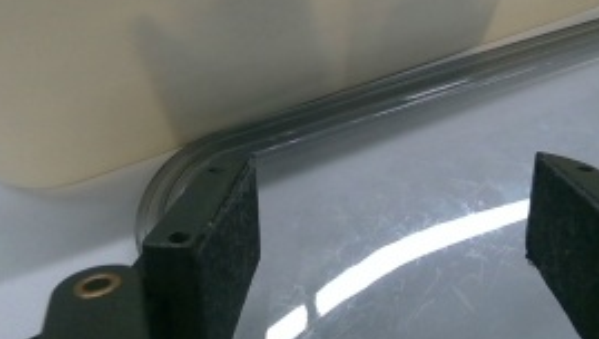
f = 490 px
Tell me if the spot at column 188, row 74 is farther away than the spot at column 535, row 97. no
Estimate the camera's range to the spot at column 495, row 85. (in centimeters) 16.9
Camera distance of the spot at column 286, row 170? (in centimeters) 15.3
Which one is farther, camera-wise: the spot at column 214, row 297 or the spot at column 27, row 110? spot at column 27, row 110
Depth to the spot at column 557, row 54, please. (in centimeters) 17.6
